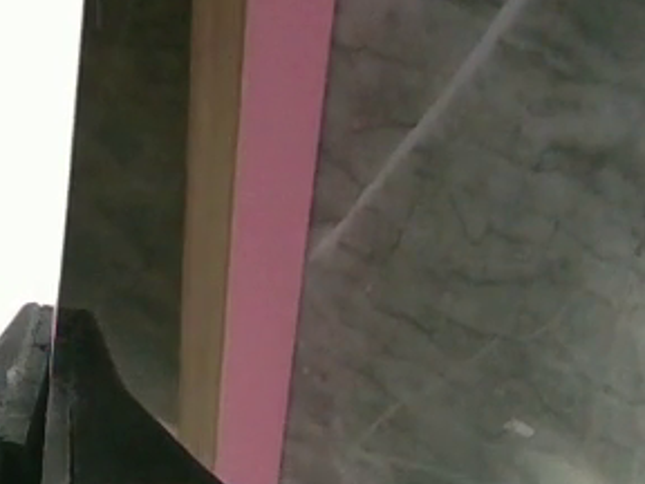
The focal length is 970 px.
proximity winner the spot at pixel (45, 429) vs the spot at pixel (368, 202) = spot at pixel (45, 429)
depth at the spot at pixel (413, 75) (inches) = 6.7
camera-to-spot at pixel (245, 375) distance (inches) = 8.5
